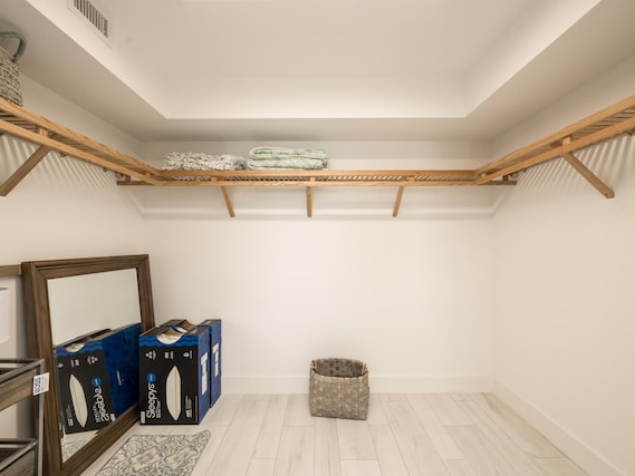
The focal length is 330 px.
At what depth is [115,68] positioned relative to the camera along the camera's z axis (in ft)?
5.42

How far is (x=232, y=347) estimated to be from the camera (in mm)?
2589

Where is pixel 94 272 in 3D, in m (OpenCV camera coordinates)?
(-1.30, 0.20, 1.93)

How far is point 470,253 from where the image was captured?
103 inches

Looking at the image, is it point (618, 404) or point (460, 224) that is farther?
point (460, 224)

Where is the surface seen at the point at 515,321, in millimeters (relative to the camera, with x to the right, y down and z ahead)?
(1375, 583, 2302)

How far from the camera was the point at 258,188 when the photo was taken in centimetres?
259

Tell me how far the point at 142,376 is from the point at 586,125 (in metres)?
2.73

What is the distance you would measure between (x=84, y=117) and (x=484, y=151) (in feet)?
9.19

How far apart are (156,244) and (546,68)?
2.71 metres

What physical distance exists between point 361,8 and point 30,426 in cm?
250

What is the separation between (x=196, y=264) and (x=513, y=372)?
2.45m

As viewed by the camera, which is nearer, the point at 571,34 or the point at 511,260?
the point at 571,34

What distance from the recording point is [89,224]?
2.02m

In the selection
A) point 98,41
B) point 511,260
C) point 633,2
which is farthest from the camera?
point 511,260

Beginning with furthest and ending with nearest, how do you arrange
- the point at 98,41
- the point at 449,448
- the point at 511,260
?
the point at 511,260
the point at 449,448
the point at 98,41

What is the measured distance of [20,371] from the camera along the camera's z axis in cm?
120

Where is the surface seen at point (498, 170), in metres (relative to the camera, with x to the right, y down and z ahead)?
(1.18, -0.44, 2.16)

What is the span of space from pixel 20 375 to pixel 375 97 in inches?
88.0

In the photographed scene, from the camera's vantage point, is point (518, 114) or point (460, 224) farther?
point (460, 224)

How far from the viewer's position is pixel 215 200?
2.60 meters

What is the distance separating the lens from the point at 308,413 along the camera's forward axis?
7.50 ft

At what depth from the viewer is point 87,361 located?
1833mm
